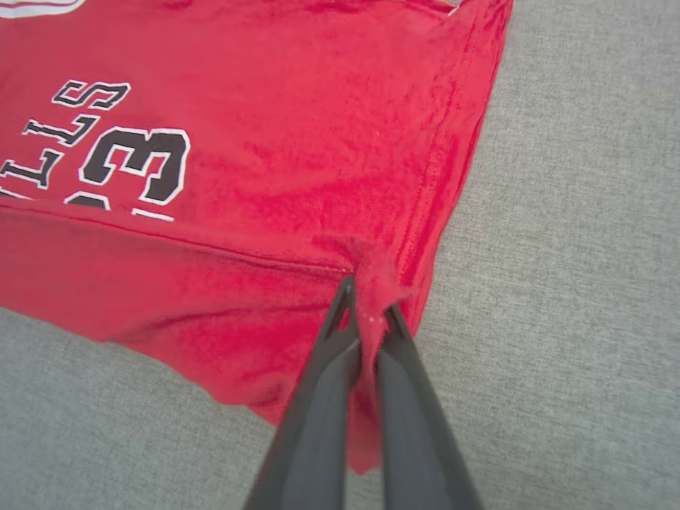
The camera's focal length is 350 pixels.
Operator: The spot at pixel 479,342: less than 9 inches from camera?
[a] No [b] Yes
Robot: b
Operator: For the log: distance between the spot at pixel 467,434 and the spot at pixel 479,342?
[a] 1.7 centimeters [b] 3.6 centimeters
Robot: b
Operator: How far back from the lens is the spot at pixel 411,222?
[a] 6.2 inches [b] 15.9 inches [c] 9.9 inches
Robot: a
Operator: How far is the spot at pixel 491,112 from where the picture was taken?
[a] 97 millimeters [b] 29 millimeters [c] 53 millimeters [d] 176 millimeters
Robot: d
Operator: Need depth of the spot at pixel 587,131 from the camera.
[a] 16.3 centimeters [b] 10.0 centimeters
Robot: a
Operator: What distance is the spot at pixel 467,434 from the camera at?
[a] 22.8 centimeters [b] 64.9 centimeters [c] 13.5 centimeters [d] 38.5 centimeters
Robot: c
